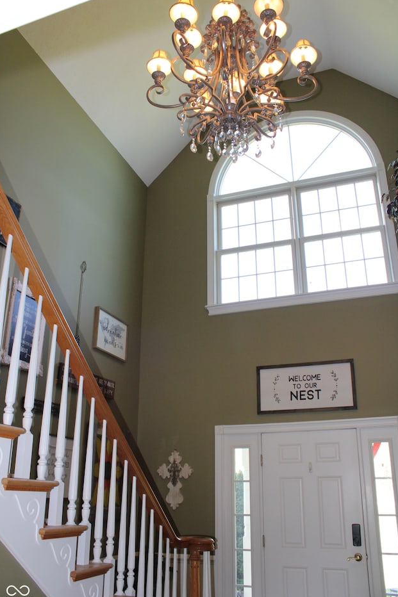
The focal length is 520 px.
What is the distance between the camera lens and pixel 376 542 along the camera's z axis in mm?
4552

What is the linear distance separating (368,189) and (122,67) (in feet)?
9.59

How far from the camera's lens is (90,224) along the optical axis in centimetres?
531

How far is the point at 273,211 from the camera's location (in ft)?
20.2

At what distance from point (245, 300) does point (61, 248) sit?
2.14 meters

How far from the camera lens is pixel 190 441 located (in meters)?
5.48

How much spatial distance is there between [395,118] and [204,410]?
381 centimetres

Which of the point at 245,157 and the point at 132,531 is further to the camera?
the point at 245,157

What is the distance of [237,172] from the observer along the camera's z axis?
21.3 feet

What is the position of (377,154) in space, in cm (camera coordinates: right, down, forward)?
(197, -159, 574)

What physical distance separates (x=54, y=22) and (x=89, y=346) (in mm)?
2911

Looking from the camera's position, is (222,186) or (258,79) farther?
(222,186)

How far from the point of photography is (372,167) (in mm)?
5758

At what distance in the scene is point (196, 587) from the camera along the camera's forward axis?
11.8ft

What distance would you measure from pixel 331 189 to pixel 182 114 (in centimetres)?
284

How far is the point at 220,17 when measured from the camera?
3.42 meters

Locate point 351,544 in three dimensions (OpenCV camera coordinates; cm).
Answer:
(136, 220, 463)

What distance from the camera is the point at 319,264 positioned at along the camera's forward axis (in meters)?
5.70

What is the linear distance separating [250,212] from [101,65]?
2333mm

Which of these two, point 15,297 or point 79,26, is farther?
point 79,26

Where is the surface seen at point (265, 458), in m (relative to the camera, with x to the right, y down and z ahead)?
(0.66, 1.60, 5.17)

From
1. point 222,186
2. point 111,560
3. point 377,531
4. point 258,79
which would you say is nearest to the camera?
point 111,560

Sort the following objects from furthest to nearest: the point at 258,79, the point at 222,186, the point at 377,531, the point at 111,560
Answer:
the point at 222,186
the point at 377,531
the point at 258,79
the point at 111,560
